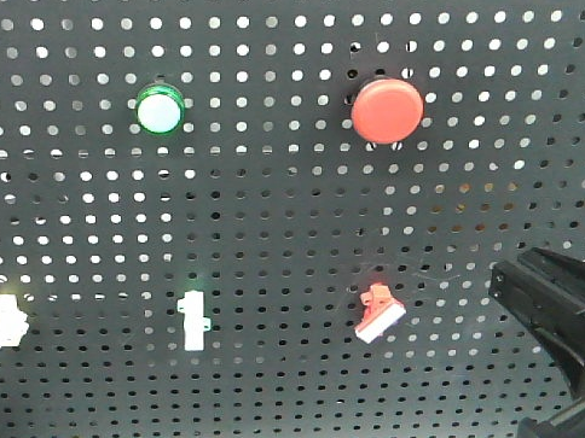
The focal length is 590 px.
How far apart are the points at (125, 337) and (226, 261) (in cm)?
9.8
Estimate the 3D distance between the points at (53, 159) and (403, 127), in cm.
20.4
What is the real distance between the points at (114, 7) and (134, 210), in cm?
12.7
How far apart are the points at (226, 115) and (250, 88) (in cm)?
2.1
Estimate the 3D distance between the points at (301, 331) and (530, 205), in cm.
17.7
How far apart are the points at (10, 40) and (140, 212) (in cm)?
12.9
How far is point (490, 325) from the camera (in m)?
0.43
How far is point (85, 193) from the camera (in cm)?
36.8
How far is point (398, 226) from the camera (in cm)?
39.0
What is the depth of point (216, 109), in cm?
34.8
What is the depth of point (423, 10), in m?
0.33
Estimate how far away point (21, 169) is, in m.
0.36
